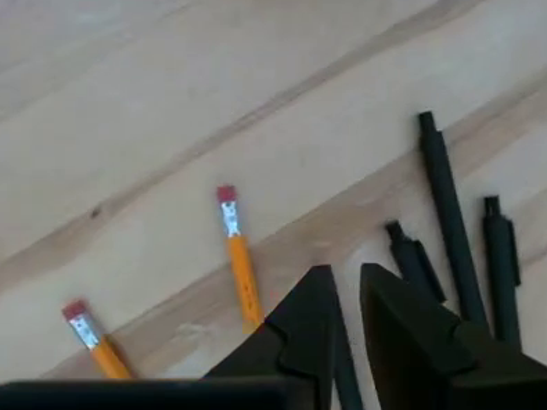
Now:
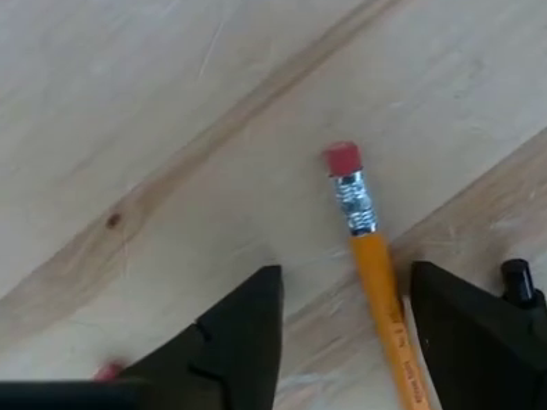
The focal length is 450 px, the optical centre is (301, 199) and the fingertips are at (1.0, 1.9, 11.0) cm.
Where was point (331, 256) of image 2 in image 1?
[216, 251]
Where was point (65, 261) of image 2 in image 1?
[61, 233]
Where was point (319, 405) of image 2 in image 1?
[202, 346]
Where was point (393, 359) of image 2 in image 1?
[244, 317]
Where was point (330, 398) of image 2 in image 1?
[209, 342]
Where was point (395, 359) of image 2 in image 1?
[245, 317]
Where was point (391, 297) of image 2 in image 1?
[246, 277]
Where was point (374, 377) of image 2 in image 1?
[234, 329]
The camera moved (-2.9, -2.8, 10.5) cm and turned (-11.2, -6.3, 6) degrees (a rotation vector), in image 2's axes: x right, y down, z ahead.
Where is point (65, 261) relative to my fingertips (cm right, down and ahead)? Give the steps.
Same point in image 1: (61, 233)
Lens distortion: small
Corrected for the turn = (61, 233) rotated by (11.2, 6.3, -6) degrees = (121, 167)
Parallax in y = 167 - 261 = -94 px
Pixels from centre = 167 - 199 = -32 px
Depth = (focal length * move down - pixels from centre * move ahead) / parallax = (450 * (-2.8) - (-32) * 10.5) / (-94) = (-1260 - (-336)) / (-94) = -924 / (-94) = 9.8 cm
Right of the camera = (x - centre x) * depth / focal length = (65 - 301) * 9.8 / 450 = -5.1 cm
Down from the camera = (y - centre y) * depth / focal length = (261 - 199) * 9.8 / 450 = 1.4 cm
Offset = (right, down, depth) - fingertips = (-5.1, 1.4, 9.8) - (1.0, 1.9, 11.0) = (-6.1, -0.5, -1.2) cm
Would closing now pinch that exact spot? no
